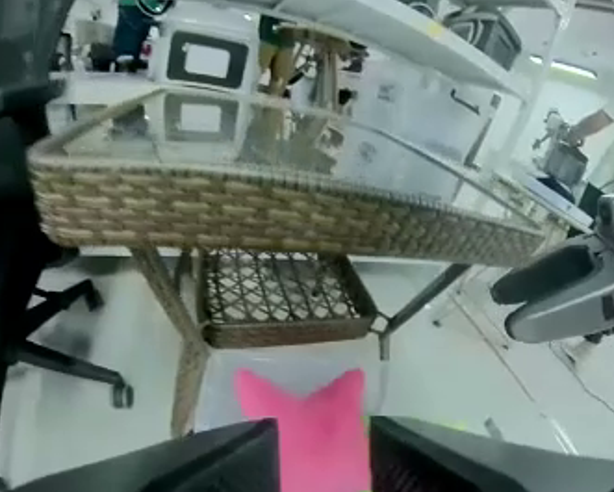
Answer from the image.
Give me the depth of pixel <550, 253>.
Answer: 202 mm
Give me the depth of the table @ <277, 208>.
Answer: 211 mm
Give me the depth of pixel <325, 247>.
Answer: 240 mm
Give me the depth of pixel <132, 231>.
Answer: 190 mm
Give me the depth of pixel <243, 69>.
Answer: 784 mm
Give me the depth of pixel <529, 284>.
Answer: 211 mm
